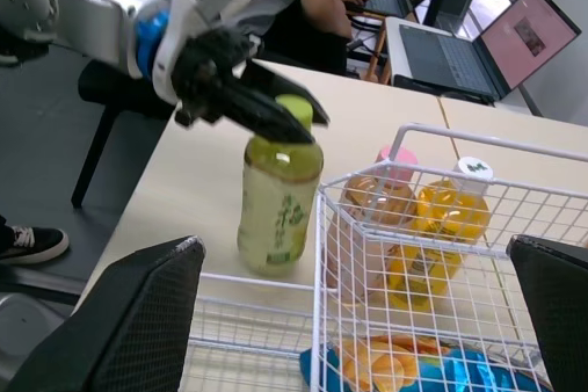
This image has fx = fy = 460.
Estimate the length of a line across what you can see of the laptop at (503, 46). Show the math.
Actual size ≈ 36.4 cm
Edges: (411, 75), (574, 24)
Size in the image = sqrt((574 - 411)^2 + (75 - 24)^2) = 171 px
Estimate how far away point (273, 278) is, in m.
0.411
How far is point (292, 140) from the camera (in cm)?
31.1
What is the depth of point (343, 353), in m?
0.293
